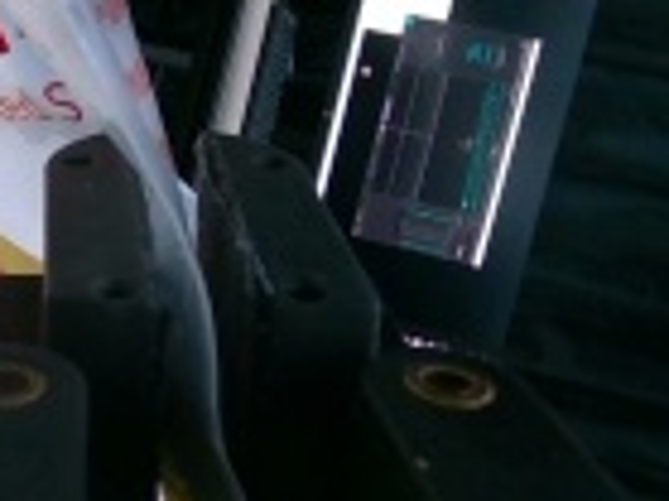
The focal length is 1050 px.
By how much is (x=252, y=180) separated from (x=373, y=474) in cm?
3.5

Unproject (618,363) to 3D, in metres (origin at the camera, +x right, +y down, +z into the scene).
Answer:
(0.481, 0.193, 2.059)

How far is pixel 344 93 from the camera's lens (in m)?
1.654

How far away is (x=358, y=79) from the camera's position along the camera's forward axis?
164.9 centimetres

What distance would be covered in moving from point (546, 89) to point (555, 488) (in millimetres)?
1629

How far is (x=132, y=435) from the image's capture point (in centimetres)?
8.0

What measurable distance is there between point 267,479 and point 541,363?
2012 millimetres

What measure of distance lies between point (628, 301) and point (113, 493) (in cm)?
203.2

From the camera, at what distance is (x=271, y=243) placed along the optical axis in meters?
0.088

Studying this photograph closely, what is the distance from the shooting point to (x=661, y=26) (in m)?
1.977

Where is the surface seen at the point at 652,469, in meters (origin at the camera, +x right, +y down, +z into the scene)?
(0.535, 0.379, 2.080)

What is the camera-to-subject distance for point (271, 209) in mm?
93

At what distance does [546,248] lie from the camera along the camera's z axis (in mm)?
2033

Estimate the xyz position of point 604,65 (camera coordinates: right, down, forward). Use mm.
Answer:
(457, -332, 1985)

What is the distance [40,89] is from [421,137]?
156.7cm

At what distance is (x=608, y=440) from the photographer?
81.63 inches

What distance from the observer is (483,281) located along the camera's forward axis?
1.707 metres

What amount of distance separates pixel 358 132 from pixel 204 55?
0.460 metres
